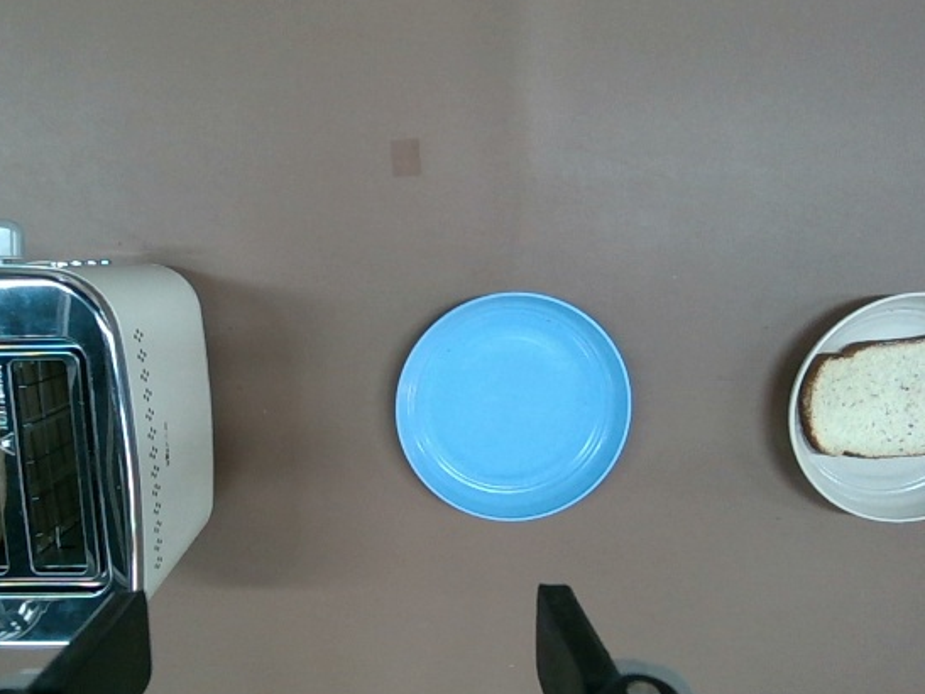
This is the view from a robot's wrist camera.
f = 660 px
| fingers to the plate at 513,402 forward along the approach axis | 404 millimeters |
| claw tip to the toaster distance | 292 millimeters |
| the plate at 513,402 left/right of gripper | Right |
